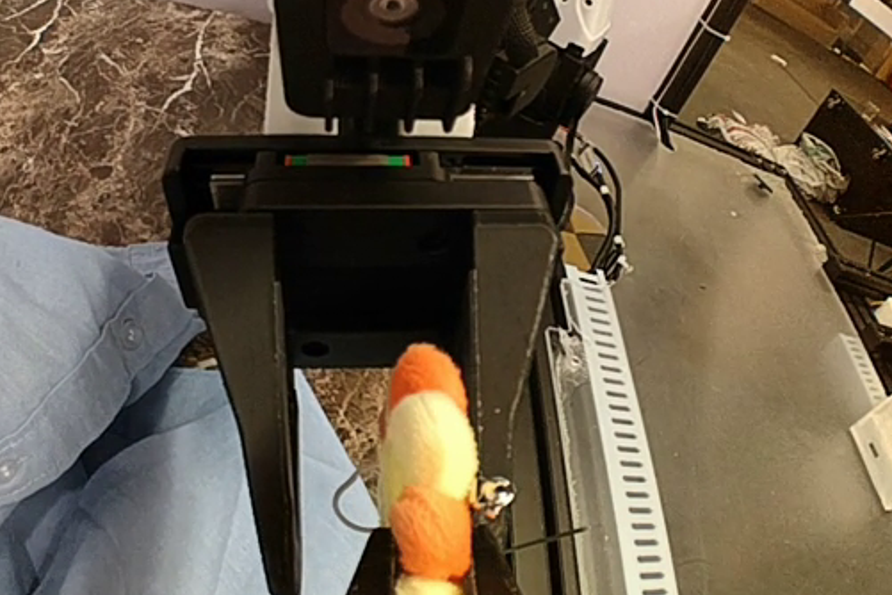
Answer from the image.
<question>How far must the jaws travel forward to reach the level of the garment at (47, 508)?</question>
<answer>roughly 80 mm</answer>
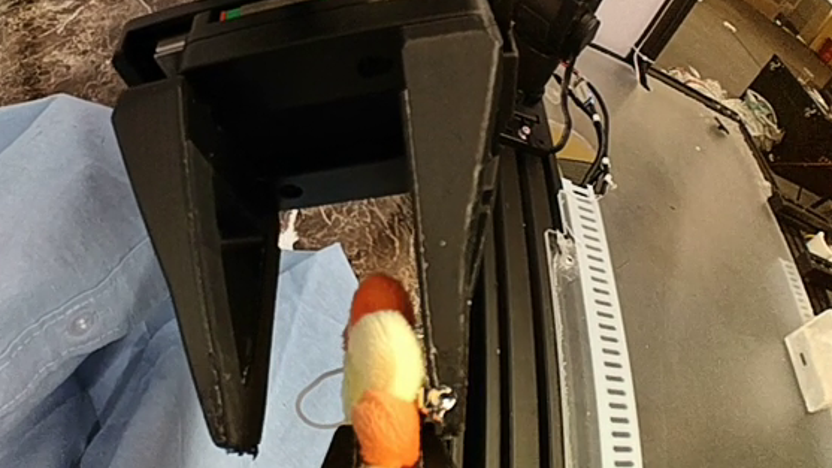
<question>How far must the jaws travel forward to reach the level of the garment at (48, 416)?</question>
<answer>roughly 51 mm</answer>
